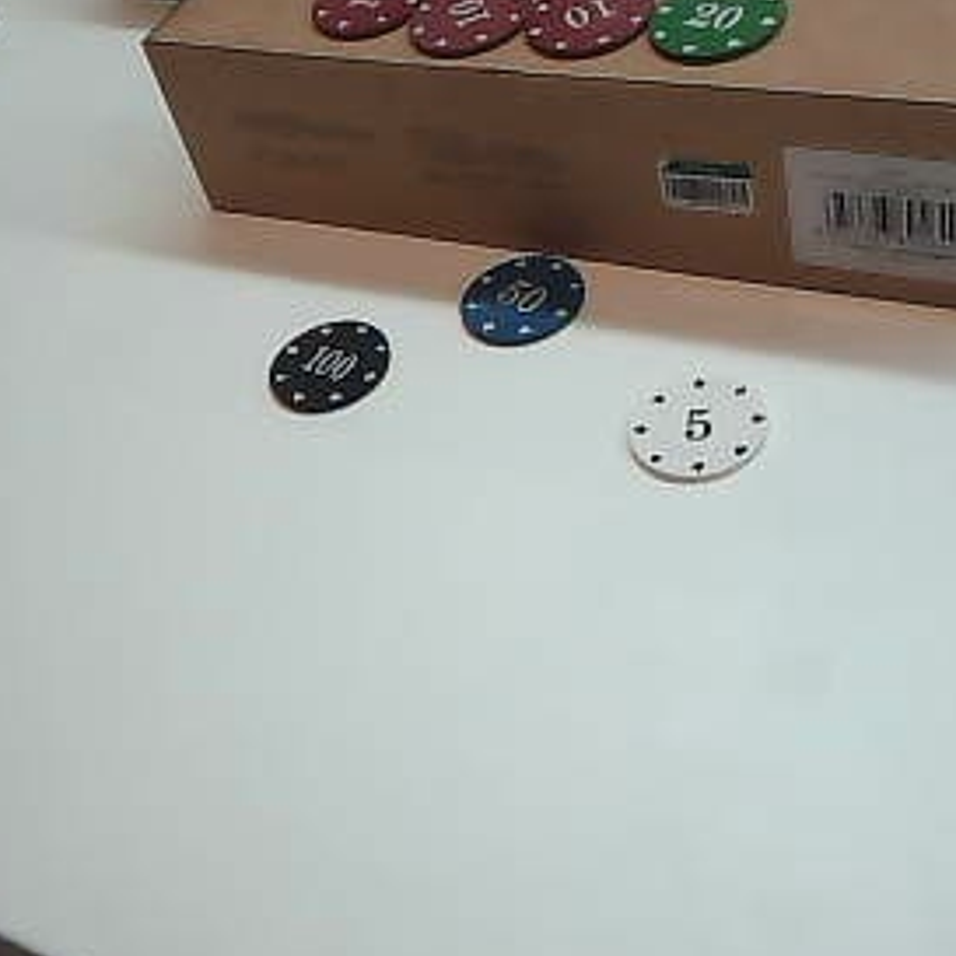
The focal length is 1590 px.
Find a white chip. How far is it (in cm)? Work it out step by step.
Pixel: (705, 425)
Edges: (628, 428), (768, 428)
Apparent size = 768 − 628 = 140 px
Physical size ≈ 3.8 cm
Depth = focal length × physical size / apparent size = 1590 × 3.8 / 140 = 43.2 cm
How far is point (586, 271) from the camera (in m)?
0.493
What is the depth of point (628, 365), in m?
0.461
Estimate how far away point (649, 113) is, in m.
0.444
